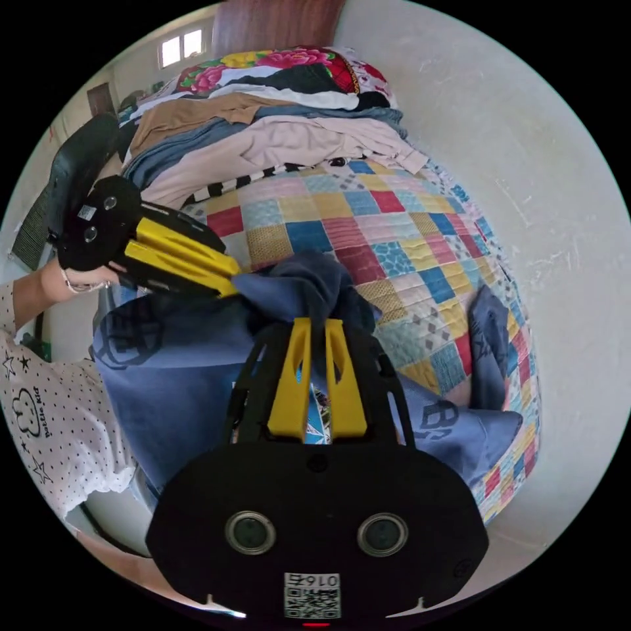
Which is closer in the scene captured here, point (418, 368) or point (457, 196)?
point (418, 368)

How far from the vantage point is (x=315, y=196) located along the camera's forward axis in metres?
0.30

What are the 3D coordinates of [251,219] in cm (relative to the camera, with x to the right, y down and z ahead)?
(-11.0, -16.7, 26.8)

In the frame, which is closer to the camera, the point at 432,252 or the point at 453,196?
the point at 432,252

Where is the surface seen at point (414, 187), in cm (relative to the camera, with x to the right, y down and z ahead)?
(24.6, -33.7, 35.6)

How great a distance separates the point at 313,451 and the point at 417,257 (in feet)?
1.12

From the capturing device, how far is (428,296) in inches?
10.73

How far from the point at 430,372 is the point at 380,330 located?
10.2cm

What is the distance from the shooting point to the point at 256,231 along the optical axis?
0.26m

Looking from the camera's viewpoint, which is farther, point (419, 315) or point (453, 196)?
point (453, 196)

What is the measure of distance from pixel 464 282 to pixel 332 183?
33.4 cm

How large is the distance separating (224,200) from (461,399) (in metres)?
0.54

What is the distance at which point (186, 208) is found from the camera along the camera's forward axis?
263mm

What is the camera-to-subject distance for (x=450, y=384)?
0.23 metres

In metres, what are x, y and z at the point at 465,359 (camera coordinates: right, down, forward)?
(0.251, 0.065, 0.248)

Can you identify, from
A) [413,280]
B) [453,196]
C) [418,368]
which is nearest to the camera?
[418,368]

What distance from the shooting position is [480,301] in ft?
0.89

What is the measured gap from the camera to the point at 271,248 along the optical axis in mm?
257

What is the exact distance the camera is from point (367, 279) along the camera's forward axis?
10.49 inches

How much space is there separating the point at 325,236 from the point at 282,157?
8.02 inches

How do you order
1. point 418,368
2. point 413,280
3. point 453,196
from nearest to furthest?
point 418,368, point 413,280, point 453,196

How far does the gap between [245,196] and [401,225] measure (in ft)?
0.99

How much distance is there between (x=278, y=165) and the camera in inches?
11.85
